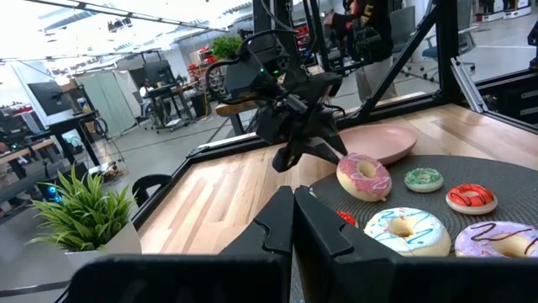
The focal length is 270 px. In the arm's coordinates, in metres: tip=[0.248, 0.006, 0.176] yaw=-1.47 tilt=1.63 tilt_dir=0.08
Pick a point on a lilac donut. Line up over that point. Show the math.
Lilac donut: pixel (499, 238)
Going straight down, the gripper lands: below the picture
Gap right in the picture ≈ 0.166 m
Gap up in the picture ≈ 0.116 m
Picture right, in the arm's axes = (cos(yaw), sin(yaw)) = (cos(-1.47), sin(-1.47)) = (0.101, -0.995)
Picture up, in the arm's axes = (-sin(yaw), cos(yaw)) = (0.995, 0.101)
Move = gap right * picture right + gap up * picture up = 0.166 * (0.101, -0.995) + 0.116 * (0.995, 0.101) = (0.132, -0.153) m
Goal = tip + move = (0.248, 0.006) + (0.132, -0.153) = (0.380, -0.147) m
Distance to move = sqrt(0.132^2 + (-0.153)^2) = 0.202 m
Lined up to begin with (within 0.02 m)? 0.202 >= 0.02, so no
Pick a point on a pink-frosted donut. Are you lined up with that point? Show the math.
Pink-frosted donut: pixel (363, 176)
Going straight down, the gripper lands: below the picture
Gap right in the picture ≈ 0.094 m
Gap up in the picture ≈ 0.274 m
Picture right, in the arm's axes = (cos(yaw), sin(yaw)) = (cos(-1.47), sin(-1.47)) = (0.101, -0.995)
Picture up, in the arm's axes = (-sin(yaw), cos(yaw)) = (0.995, 0.101)
Move = gap right * picture right + gap up * picture up = 0.094 * (0.101, -0.995) + 0.274 * (0.995, 0.101) = (0.282, -0.066) m
Goal = tip + move = (0.248, 0.006) + (0.282, -0.066) = (0.530, -0.060) m
Distance to move = sqrt(0.282^2 + (-0.066)^2) = 0.290 m
Lined up (within 0.02 m)? 0.290 >= 0.02, so no
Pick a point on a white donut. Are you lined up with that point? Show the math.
White donut: pixel (404, 227)
Going straight down, the gripper lands: below the picture
Gap right in the picture ≈ 0.101 m
Gap up in the picture ≈ 0.166 m
Picture right, in the arm's axes = (cos(yaw), sin(yaw)) = (cos(-1.47), sin(-1.47)) = (0.101, -0.995)
Picture up, in the arm's axes = (-sin(yaw), cos(yaw)) = (0.995, 0.101)
Move = gap right * picture right + gap up * picture up = 0.101 * (0.101, -0.995) + 0.166 * (0.995, 0.101) = (0.175, -0.084) m
Goal = tip + move = (0.248, 0.006) + (0.175, -0.084) = (0.423, -0.078) m
Distance to move = sqrt(0.175^2 + (-0.084)^2) = 0.194 m
Lined up (within 0.02 m)? 0.194 >= 0.02, so no
